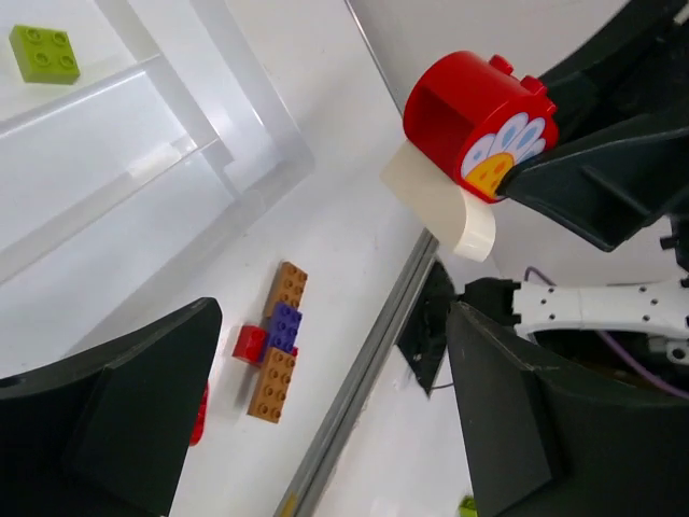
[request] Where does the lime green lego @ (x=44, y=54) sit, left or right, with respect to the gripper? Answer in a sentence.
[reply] It's left for the lime green lego @ (x=44, y=54).
